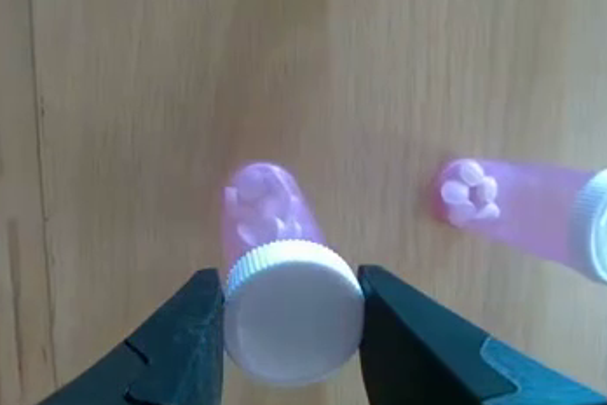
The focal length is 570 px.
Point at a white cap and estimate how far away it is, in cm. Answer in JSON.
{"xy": [292, 287], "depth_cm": 9.6}
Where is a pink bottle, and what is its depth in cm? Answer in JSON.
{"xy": [599, 220], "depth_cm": 11.9}
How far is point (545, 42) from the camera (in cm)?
18.1
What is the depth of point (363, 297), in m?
0.096
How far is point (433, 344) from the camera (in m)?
0.074
